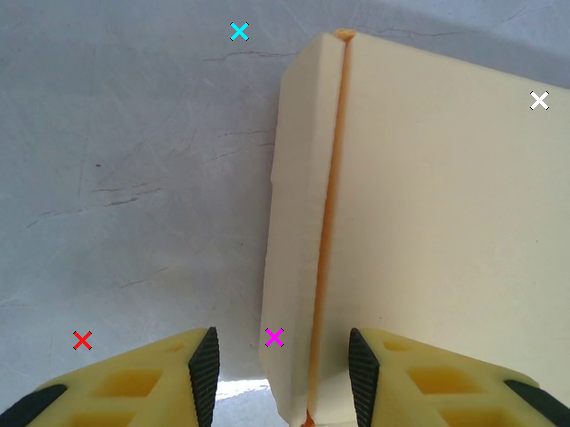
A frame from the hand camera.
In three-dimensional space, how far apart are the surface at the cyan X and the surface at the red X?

11.5 cm

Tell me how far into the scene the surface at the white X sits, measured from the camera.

11.5 cm

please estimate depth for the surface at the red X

11.3 cm

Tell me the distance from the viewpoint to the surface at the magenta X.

11.0 cm

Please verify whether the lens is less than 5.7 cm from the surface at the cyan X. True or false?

False

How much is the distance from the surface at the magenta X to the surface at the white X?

11.6 cm

